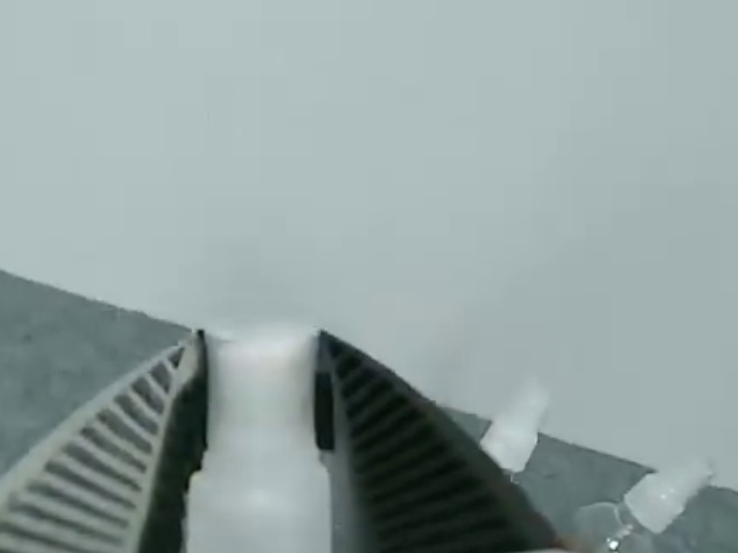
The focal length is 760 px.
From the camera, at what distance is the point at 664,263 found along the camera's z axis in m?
0.519

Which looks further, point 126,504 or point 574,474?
point 574,474

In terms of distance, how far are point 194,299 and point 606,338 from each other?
0.930ft

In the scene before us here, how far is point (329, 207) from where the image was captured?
474 millimetres

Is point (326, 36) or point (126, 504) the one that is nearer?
point (126, 504)

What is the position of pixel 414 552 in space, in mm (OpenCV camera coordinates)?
(5, 30, 84)

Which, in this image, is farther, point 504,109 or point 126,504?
point 504,109

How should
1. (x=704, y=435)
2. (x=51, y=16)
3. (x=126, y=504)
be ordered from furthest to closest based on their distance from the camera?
1. (x=704, y=435)
2. (x=51, y=16)
3. (x=126, y=504)

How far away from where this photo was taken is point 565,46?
431mm

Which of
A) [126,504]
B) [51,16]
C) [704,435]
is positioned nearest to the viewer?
[126,504]

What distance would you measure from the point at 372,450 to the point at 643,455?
0.559 meters

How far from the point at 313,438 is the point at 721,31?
390 mm

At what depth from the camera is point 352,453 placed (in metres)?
0.102

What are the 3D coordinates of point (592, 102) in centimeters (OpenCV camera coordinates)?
(12.9, -10.1, 45.2)

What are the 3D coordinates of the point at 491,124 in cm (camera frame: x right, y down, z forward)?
(7.2, -9.0, 45.7)

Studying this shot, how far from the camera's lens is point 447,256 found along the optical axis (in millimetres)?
501

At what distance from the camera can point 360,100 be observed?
0.443 meters

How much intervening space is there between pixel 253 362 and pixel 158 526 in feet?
0.134

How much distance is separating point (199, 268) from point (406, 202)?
0.139 metres

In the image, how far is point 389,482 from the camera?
95mm

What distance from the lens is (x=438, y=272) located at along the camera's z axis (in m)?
0.505

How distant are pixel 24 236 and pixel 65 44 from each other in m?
0.127

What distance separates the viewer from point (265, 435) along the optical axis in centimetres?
13.3
